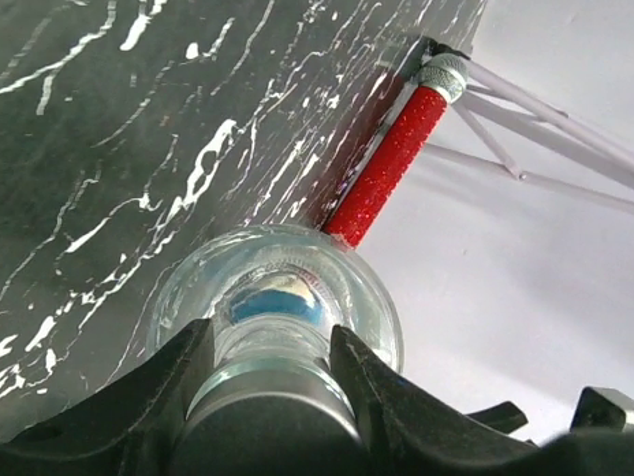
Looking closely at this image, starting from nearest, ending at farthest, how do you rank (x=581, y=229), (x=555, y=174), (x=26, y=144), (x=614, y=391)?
(x=26, y=144)
(x=614, y=391)
(x=555, y=174)
(x=581, y=229)

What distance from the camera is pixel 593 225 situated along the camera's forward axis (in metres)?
0.834

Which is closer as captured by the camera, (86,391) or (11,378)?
(11,378)

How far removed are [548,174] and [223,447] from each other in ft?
2.282

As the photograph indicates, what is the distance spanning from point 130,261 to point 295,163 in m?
0.164

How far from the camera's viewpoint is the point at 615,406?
34.9 cm

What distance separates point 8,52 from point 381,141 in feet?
1.579

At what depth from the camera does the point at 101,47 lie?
0.464ft

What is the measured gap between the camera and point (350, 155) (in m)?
0.497

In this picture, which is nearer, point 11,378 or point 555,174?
point 11,378

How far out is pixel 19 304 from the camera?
163 mm

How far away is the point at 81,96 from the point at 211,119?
7.9 cm

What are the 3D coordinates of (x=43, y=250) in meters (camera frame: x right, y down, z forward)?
(-0.085, 0.004, 0.160)

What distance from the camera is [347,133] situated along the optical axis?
1.447 ft

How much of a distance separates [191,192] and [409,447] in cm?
18.7

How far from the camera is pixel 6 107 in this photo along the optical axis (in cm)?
12.2

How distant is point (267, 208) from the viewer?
34.9cm

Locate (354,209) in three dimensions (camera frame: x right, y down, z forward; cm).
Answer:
(3.7, -2.8, 55.1)

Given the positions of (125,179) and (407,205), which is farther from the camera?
(407,205)

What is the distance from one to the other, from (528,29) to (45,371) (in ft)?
2.691

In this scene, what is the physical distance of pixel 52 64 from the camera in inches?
5.09

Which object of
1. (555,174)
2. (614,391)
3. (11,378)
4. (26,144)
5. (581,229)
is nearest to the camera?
(26,144)

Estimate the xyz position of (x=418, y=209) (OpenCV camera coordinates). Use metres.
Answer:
(0.157, -0.042, 0.851)
